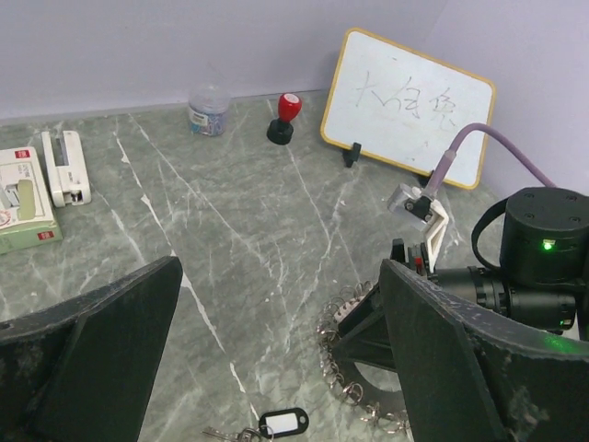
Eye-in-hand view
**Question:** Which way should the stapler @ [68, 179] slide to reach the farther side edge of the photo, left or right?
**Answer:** Right.

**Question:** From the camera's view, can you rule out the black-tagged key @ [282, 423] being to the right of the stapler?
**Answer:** No.

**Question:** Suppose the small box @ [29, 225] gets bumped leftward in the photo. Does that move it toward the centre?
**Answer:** No.

